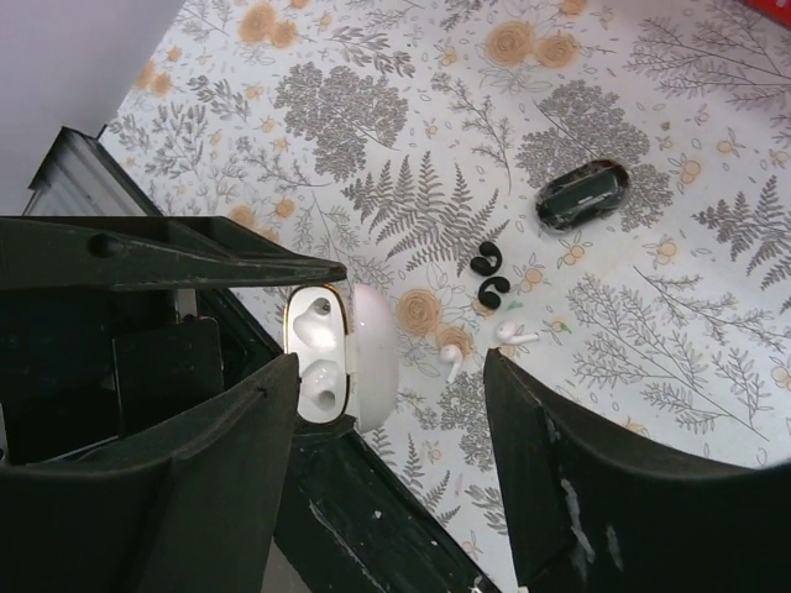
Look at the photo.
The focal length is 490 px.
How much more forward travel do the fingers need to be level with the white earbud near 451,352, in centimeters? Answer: Roughly 13.9 centimeters.
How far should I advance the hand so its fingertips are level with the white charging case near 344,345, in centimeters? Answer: Roughly 1.9 centimeters.
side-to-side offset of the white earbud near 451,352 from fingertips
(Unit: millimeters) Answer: 45 millimeters to the right.
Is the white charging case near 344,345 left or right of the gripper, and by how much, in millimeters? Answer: 17 millimeters to the left.
